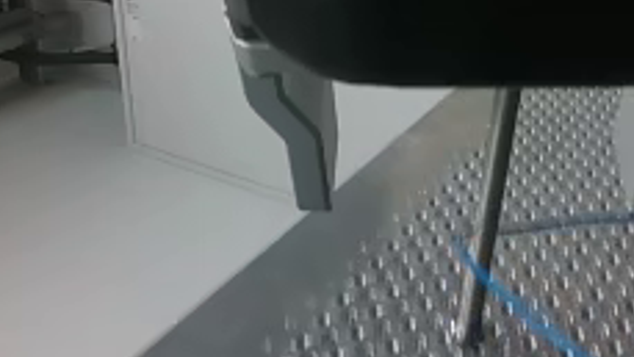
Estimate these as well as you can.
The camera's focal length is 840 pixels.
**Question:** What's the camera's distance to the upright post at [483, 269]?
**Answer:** About 0.41 meters.

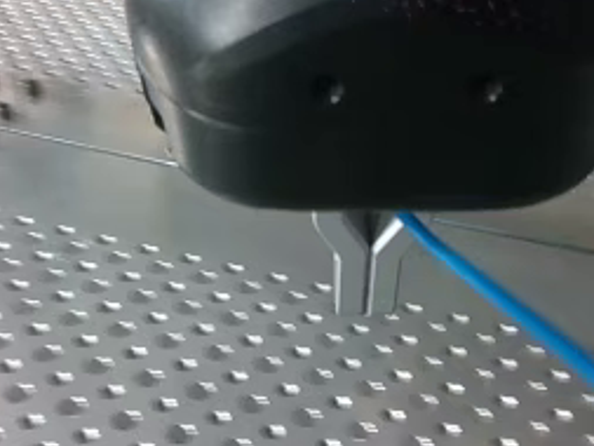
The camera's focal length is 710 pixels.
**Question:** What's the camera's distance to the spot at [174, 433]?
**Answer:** About 0.24 meters.

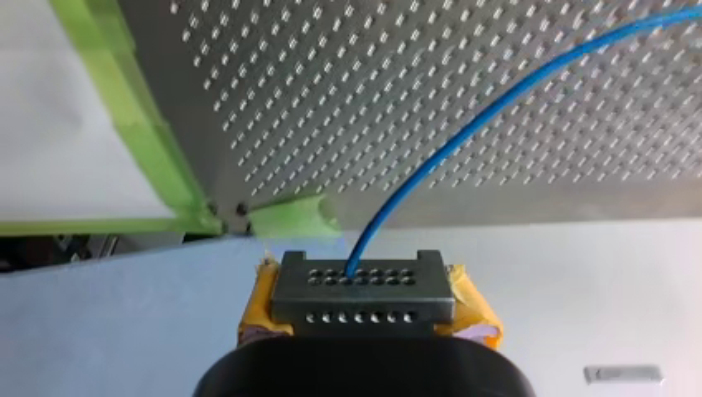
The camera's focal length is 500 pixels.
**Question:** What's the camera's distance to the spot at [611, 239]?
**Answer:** About 0.80 meters.

